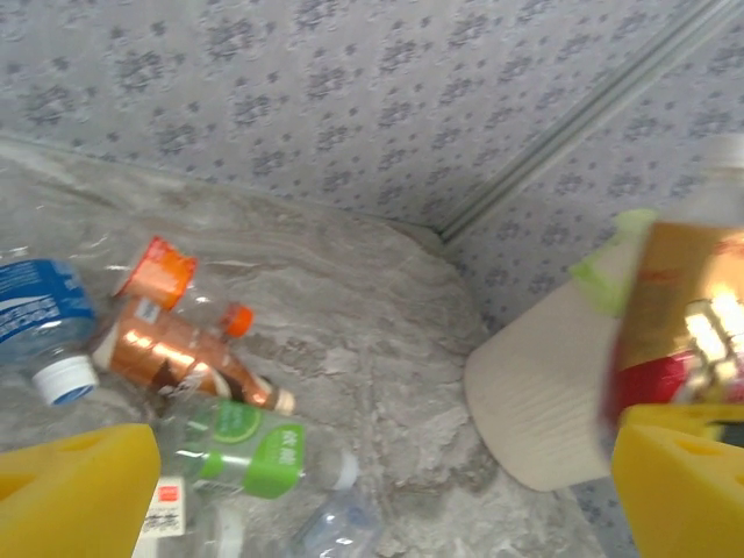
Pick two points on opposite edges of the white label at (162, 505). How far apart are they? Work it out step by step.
Real span ≈ 3.4 cm
Endpoints: (162, 477), (162, 536)
Span in pixels = 536 - 477 = 59 px
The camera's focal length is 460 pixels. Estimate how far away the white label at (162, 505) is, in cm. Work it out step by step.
Distance = focal length * real span / span in pixels = 460 * 3.4 / 59 = 26.5 cm
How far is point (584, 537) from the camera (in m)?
0.619
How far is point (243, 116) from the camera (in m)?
0.502
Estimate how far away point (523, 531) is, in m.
0.548
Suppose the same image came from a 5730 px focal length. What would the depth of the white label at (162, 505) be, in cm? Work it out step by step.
Distance = focal length * real span / span in pixels = 5730 * 3.4 / 59 = 330.2 cm
